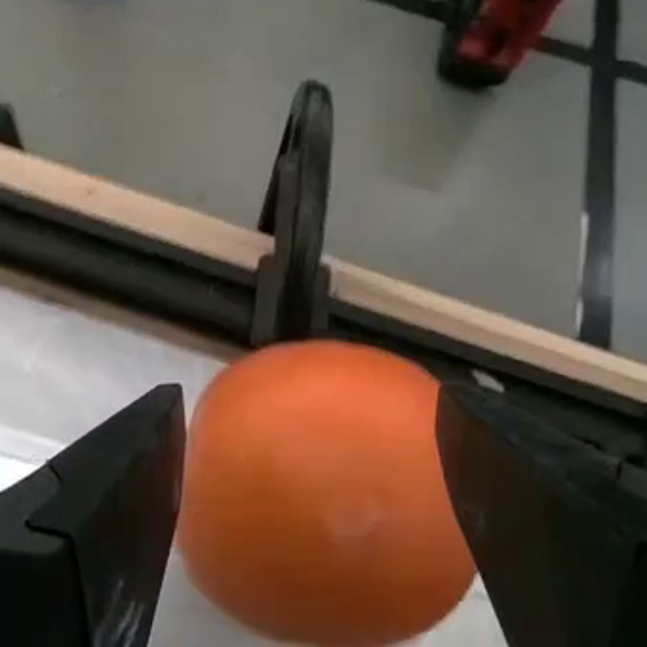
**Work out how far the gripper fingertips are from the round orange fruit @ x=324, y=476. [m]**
About 0.029m from the round orange fruit @ x=324, y=476.

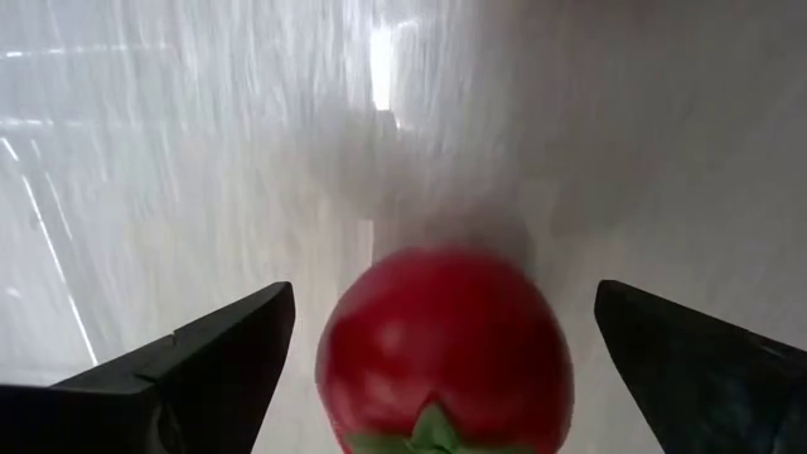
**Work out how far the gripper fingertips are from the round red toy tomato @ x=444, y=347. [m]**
About 0.020m from the round red toy tomato @ x=444, y=347.

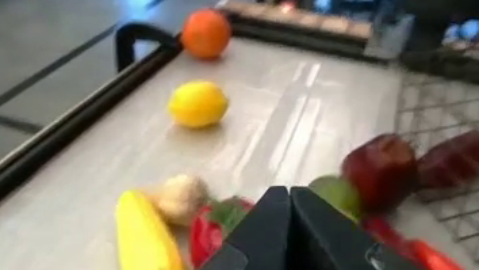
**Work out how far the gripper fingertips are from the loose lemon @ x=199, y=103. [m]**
About 0.401m from the loose lemon @ x=199, y=103.

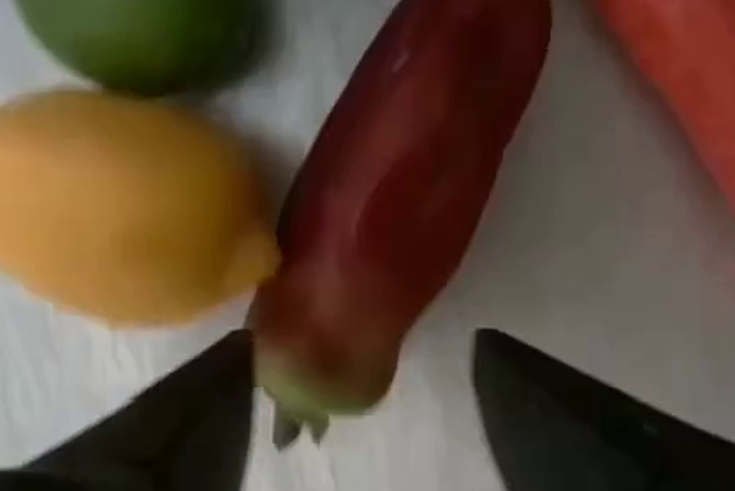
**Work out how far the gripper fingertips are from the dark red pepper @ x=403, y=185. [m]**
About 0.035m from the dark red pepper @ x=403, y=185.

